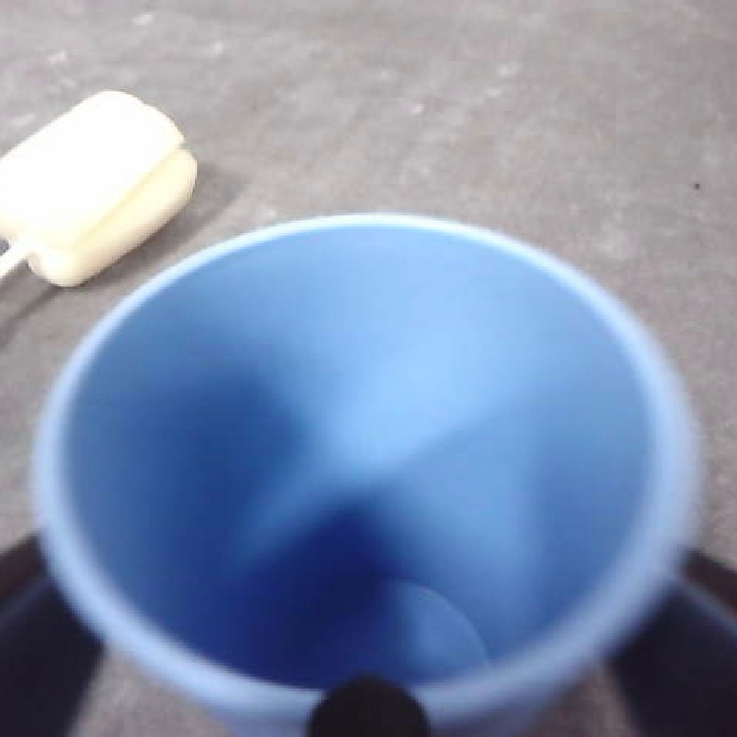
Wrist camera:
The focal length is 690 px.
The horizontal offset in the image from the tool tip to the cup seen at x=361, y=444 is 0.001 m to the right.
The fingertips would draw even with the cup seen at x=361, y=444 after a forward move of 0.011 m.
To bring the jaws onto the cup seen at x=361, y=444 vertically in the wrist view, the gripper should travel 0.006 m up.
